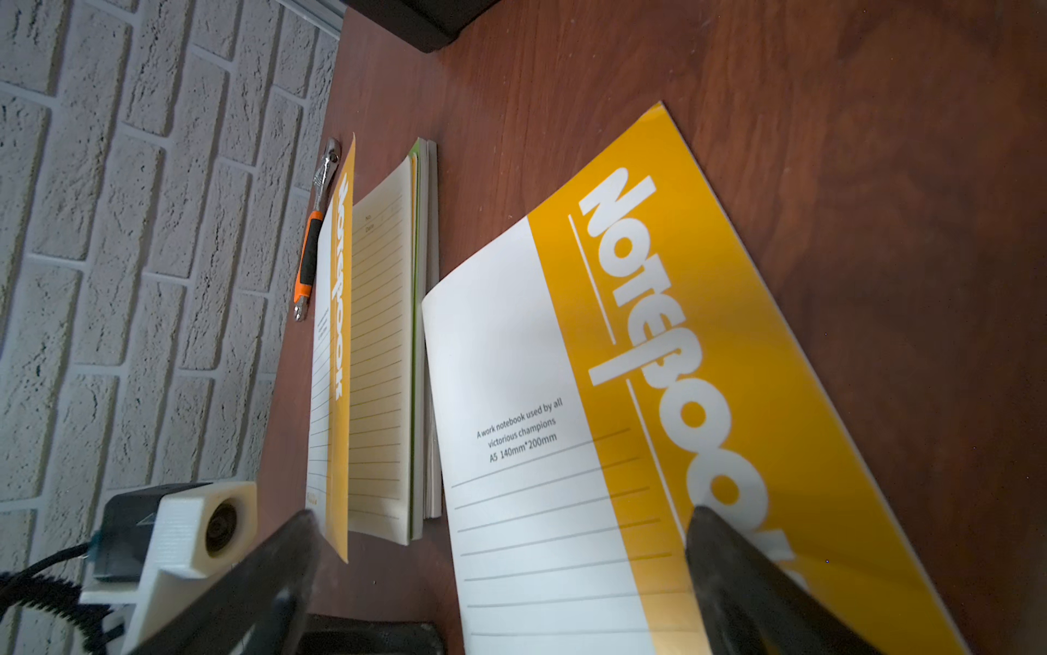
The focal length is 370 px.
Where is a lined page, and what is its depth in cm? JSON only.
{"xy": [383, 242], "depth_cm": 23.2}
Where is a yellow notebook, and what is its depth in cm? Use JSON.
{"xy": [630, 399], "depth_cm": 11.7}
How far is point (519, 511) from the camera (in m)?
0.14
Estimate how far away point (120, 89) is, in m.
0.43
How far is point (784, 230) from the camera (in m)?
0.09
